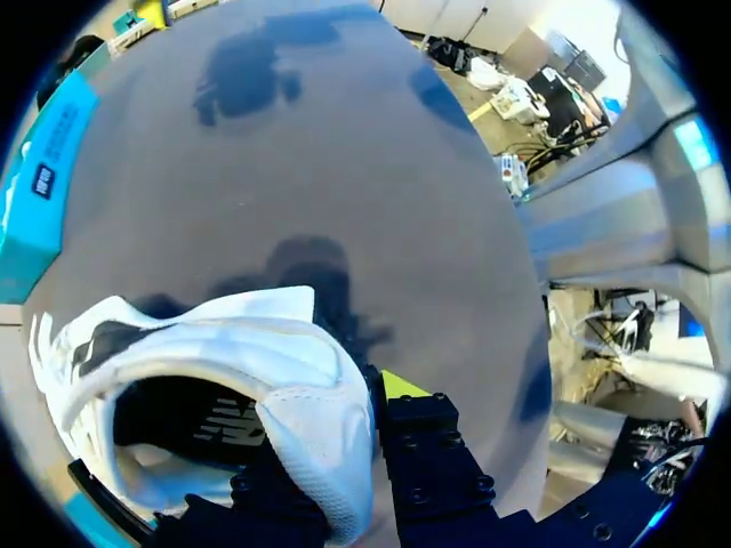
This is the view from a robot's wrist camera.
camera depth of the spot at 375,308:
0.213 m.
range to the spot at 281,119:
0.211 m.
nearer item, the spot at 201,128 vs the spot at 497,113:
The spot at 201,128.
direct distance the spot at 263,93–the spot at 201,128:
0.085 m.
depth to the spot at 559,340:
1.241 m.
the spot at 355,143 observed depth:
0.225 m.
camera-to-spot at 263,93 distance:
0.209 m.
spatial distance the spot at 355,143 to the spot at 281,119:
0.089 m.
